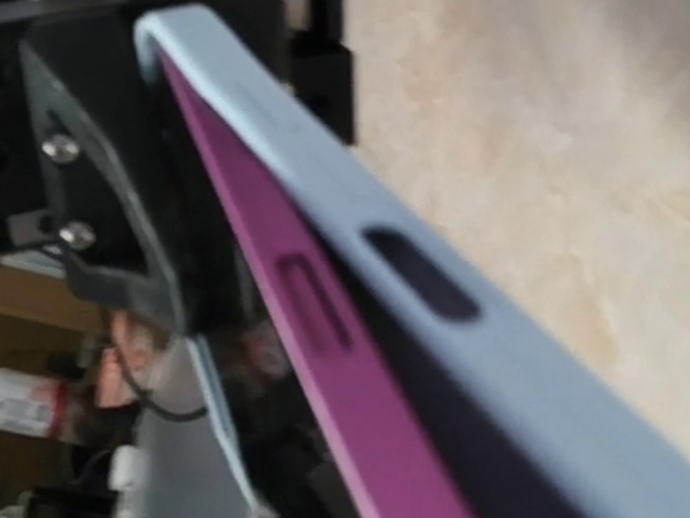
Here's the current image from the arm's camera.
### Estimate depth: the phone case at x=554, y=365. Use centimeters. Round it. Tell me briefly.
The phone case at x=554, y=365 sits 7 cm from the camera.

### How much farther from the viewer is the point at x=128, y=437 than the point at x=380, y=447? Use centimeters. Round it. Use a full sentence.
Relative to the point at x=380, y=447, the point at x=128, y=437 is further back by 97 cm.

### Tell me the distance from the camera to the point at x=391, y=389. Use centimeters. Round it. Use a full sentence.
The point at x=391, y=389 lies at roughly 7 cm from the camera.

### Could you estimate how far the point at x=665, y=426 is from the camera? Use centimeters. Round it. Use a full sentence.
The z-distance from the camera to the point at x=665, y=426 is 23 cm.

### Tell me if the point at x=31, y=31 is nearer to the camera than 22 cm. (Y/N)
Y

